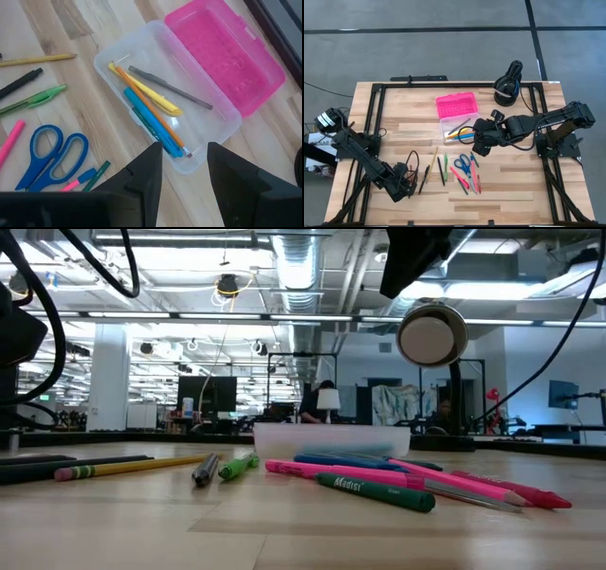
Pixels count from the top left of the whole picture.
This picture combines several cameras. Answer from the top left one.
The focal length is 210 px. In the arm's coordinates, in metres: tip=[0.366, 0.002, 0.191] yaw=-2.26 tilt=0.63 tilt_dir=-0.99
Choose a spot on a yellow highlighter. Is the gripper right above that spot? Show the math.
Yellow highlighter: at (160, 101)
Where the gripper would land: (143, 159)
Offset right in the picture: about 0.023 m
Offset up in the picture: about 0.089 m
Picture right, in the arm's axes = (cos(yaw), sin(yaw)) = (cos(-2.26), sin(-2.26)) = (-0.636, -0.772)
Picture up, in the arm's axes = (-sin(yaw), cos(yaw)) = (0.772, -0.636)
Move = offset right * picture right + offset up * picture up = 0.023 * (-0.636, -0.772) + 0.089 * (0.772, -0.636) = (0.054, -0.074) m
Goal = tip + move = (0.366, 0.002) + (0.054, -0.074) = (0.420, -0.072) m
Length of the move = sqrt(0.054^2 + (-0.074)^2) = 0.092 m
Lined up (within 0.02 m)? 0.092 >= 0.02, so no
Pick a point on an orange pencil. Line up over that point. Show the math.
Orange pencil: at (158, 116)
Where the gripper would land: (143, 159)
Offset right in the picture: about 0.021 m
Offset up in the picture: about 0.064 m
Picture right, in the arm's axes = (cos(yaw), sin(yaw)) = (cos(-2.26), sin(-2.26)) = (-0.636, -0.772)
Picture up, in the arm's axes = (-sin(yaw), cos(yaw)) = (0.772, -0.636)
Move = offset right * picture right + offset up * picture up = 0.021 * (-0.636, -0.772) + 0.064 * (0.772, -0.636) = (0.036, -0.057) m
Goal = tip + move = (0.366, 0.002) + (0.036, -0.057) = (0.402, -0.055) m
Length of the move = sqrt(0.036^2 + (-0.057)^2) = 0.067 m
Lined up to begin with (within 0.02 m)? 0.067 >= 0.02, so no
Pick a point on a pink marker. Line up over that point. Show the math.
Pink marker: at (2, 154)
Where the gripper would land: (143, 159)
Offset right in the picture: about -0.183 m
Offset up in the picture: about 0.003 m
Picture right, in the arm's axes = (cos(yaw), sin(yaw)) = (cos(-2.26), sin(-2.26)) = (-0.636, -0.772)
Picture up, in the arm's axes = (-sin(yaw), cos(yaw)) = (0.772, -0.636)
Move = offset right * picture right + offset up * picture up = -0.183 * (-0.636, -0.772) + 0.003 * (0.772, -0.636) = (0.119, 0.139) m
Goal = tip + move = (0.366, 0.002) + (0.119, 0.139) = (0.485, 0.141) m
Length of the move = sqrt(0.119^2 + 0.139^2) = 0.183 m
Lined up to begin with (within 0.02 m)? 0.183 >= 0.02, so no
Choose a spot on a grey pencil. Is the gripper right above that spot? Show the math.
Grey pencil: at (168, 88)
Where the gripper would land: (143, 159)
Offset right in the picture: about 0.038 m
Offset up in the picture: about 0.116 m
Picture right, in the arm's axes = (cos(yaw), sin(yaw)) = (cos(-2.26), sin(-2.26)) = (-0.636, -0.772)
Picture up, in the arm's axes = (-sin(yaw), cos(yaw)) = (0.772, -0.636)
Move = offset right * picture right + offset up * picture up = 0.038 * (-0.636, -0.772) + 0.116 * (0.772, -0.636) = (0.065, -0.103) m
Goal = tip + move = (0.366, 0.002) + (0.065, -0.103) = (0.431, -0.101) m
Length of the move = sqrt(0.065^2 + (-0.103)^2) = 0.122 m
Lined up (within 0.02 m)? 0.122 >= 0.02, so no
